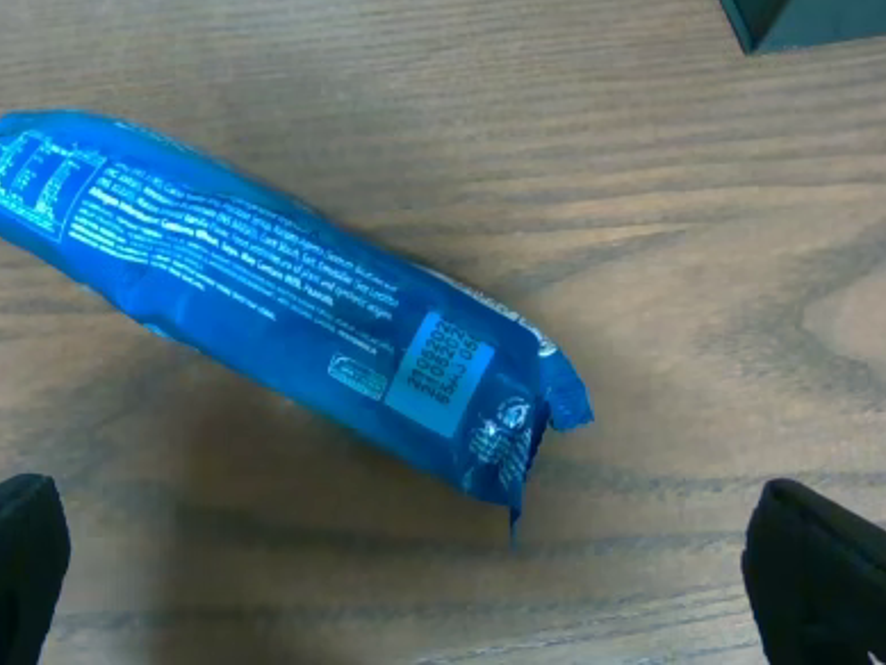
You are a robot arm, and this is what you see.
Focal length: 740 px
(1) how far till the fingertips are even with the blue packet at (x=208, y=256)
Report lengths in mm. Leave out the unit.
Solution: 87
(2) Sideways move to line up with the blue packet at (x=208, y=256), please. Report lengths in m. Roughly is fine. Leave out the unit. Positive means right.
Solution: -0.04
